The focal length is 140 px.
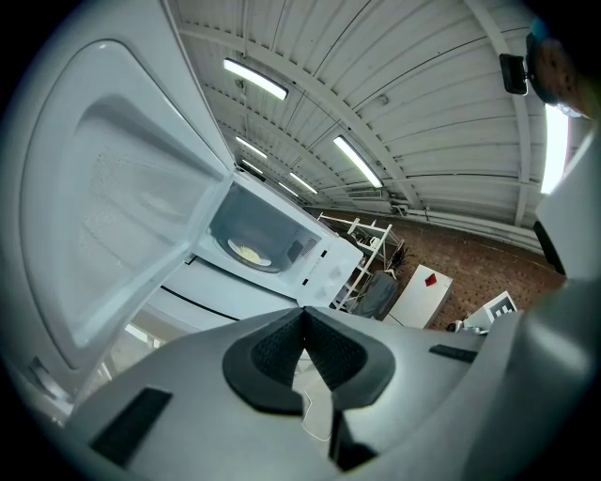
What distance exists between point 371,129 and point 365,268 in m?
2.296

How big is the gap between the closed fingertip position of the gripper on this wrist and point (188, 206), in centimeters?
22.5

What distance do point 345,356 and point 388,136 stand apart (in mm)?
2620

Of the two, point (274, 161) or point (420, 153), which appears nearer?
point (420, 153)

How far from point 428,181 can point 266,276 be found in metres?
2.914

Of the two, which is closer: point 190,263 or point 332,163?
point 190,263

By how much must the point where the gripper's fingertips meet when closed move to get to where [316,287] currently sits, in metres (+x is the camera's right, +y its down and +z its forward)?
(0.041, 0.086, 0.296)

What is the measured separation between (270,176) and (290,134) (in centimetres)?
147.8

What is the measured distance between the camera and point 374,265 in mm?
2604

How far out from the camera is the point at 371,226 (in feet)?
8.976

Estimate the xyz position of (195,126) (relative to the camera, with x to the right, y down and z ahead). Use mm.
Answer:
(-84, -92, 81)

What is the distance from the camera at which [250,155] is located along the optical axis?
3.838 metres

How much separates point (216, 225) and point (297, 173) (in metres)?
4.263

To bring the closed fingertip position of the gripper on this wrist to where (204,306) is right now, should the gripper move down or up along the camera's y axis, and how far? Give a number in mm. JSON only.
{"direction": "down", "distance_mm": 74}

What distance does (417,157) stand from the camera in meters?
1.633

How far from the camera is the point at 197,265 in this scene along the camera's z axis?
0.315 m

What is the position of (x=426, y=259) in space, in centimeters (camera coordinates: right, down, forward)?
(227.9, 36.0, 206.1)

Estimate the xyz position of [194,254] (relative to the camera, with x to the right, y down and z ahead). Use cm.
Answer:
(-29.1, 4.0, 34.1)

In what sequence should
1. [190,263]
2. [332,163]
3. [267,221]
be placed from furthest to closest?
[332,163] → [267,221] → [190,263]

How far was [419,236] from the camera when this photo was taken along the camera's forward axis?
2.377m

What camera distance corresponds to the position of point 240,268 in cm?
37.1

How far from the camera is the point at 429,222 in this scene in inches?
87.41

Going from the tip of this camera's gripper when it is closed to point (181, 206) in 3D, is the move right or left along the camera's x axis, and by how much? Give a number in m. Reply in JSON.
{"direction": "left", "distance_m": 0.176}

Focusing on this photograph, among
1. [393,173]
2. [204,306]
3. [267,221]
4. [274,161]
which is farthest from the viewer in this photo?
[274,161]

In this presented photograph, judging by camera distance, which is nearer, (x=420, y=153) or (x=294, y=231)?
(x=294, y=231)

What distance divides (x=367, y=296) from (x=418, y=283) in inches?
32.51

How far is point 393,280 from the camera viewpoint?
203.9 centimetres
